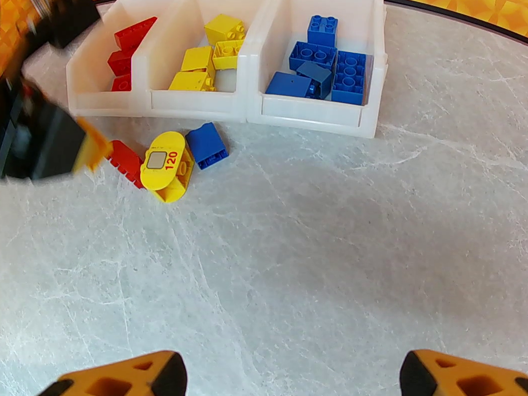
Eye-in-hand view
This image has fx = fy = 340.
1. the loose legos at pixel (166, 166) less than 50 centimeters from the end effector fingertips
Yes.
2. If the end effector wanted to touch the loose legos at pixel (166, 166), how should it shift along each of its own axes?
Left: 11.1 centimeters, down: 2.9 centimeters and forward: 21.6 centimeters.
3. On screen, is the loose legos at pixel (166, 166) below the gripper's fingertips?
No.
